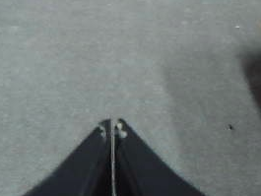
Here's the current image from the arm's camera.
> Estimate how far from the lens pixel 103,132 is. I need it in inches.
About 4.8 inches.
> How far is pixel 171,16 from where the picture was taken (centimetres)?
About 42.5 centimetres.
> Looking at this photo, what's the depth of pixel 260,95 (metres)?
About 0.337 metres.
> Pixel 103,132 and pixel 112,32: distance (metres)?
About 0.285 metres.
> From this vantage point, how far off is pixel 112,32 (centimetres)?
About 39.9 centimetres.
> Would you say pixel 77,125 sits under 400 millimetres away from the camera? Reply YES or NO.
YES.
